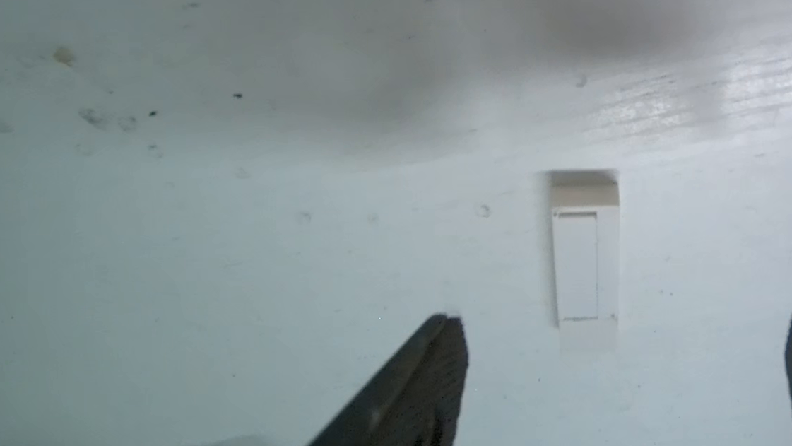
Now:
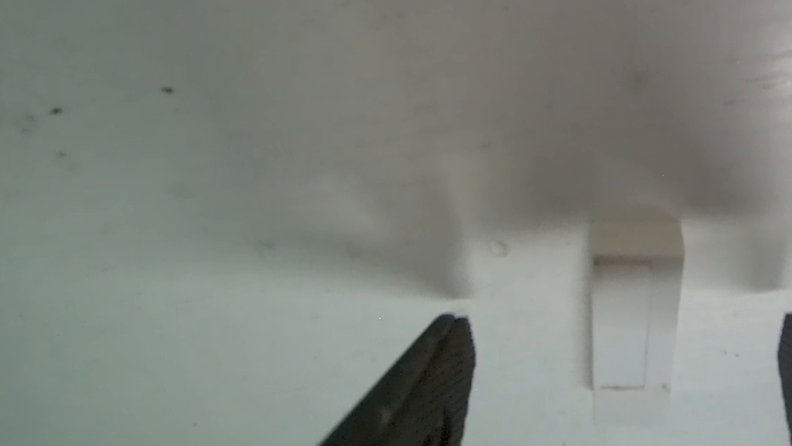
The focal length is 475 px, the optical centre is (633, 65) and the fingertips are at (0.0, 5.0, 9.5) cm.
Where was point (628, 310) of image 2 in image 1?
[582, 255]
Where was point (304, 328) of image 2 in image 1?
[329, 284]
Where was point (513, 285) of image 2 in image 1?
[494, 241]
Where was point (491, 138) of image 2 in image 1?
[477, 125]
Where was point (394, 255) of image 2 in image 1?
[403, 219]
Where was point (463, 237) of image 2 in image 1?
[455, 202]
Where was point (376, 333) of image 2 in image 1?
[386, 286]
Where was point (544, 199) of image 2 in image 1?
[516, 171]
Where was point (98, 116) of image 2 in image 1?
[184, 117]
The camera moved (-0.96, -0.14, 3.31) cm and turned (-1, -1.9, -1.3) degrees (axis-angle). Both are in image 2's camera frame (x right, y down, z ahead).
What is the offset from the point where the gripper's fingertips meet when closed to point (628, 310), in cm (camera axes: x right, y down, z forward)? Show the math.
Match in image 1: (582, 255)
Lens distortion: small
With the camera's turn undone = (582, 255) rotated by (1, 1.9, 1.3) degrees = (594, 244)
Parallax in y = 244 − 310 = -66 px
Pixels from centre = 244 − 65 = 179 px
Depth = (focal length × move down − pixels from centre × move ahead) ÷ parallax = (475 × (-0.14) − 179 × 3.31) ÷ (-66) = (-66.5 − 592.49) ÷ (-66) = -658.99 ÷ (-66) = 10.0 cm
Right of the camera ≈ -0.1 cm
Down from the camera ≈ 4.8 cm
From the fingertips = (right, down, depth) − fingertips = (-0.1, 4.8, 10.0) − (0.0, 5.0, 9.5) = (-0.1, -0.2, 0.5) cm
Between the fingers? maybe
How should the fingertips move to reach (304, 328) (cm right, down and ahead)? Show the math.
Match in image 1: (329, 284)
Lens distortion: small
With the camera's turn undone = (329, 284) rotated by (1, 1.9, 1.3) degrees = (348, 263)
Parallax in y = 263 − 328 = -65 px
Pixels from centre = 263 − 65 = 198 px
Depth = (focal length × move down − pixels from centre × move ahead) ÷ parallax = (475 × (-0.14) − 198 × 3.31) ÷ (-65) = (-66.5 − 655.38) ÷ (-65) = -721.88 ÷ (-65) = 11.1 cm
Right of the camera ≈ -7.7 cm
Down from the camera ≈ 5.8 cm
From the fingertips = (right, down, depth) − fingertips = (-7.7, 5.8, 11.1) − (0.0, 5.0, 9.5) = (-7.7, 0.8, 1.6) cm
Between the fingers? no
